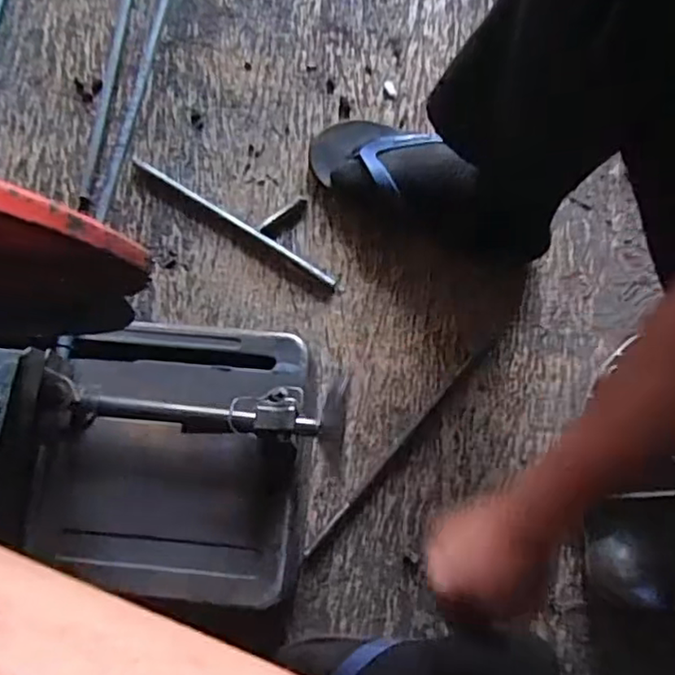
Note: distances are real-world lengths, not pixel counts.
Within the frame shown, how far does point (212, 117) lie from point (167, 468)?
0.412 metres

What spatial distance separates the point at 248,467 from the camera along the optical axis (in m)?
0.581

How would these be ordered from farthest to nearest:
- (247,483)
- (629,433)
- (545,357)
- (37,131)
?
1. (37,131)
2. (545,357)
3. (247,483)
4. (629,433)

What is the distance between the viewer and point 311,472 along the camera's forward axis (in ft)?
2.102

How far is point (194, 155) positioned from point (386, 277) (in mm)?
268

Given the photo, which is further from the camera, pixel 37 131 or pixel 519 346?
pixel 37 131

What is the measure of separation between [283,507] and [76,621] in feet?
1.498

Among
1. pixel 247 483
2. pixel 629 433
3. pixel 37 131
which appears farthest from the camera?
pixel 37 131

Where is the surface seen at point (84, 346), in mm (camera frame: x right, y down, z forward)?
(-245, 9, 608)

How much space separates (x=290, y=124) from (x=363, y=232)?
0.536 feet

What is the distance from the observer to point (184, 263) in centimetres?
70.0

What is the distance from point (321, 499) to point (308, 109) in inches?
17.46

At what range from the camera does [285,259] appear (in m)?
0.687

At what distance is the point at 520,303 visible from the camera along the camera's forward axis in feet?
2.222

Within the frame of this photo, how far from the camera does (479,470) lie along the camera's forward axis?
638 mm

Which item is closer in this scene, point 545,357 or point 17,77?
point 545,357

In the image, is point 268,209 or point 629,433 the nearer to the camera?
point 629,433

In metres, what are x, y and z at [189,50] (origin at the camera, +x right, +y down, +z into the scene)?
(-0.178, -0.347, 0.757)

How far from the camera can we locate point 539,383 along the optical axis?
656 mm

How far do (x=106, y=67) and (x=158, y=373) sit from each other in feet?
1.344

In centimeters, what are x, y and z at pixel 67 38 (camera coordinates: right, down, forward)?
(-33.2, -36.7, 77.1)

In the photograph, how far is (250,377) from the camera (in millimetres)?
593

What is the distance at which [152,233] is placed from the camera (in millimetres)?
709
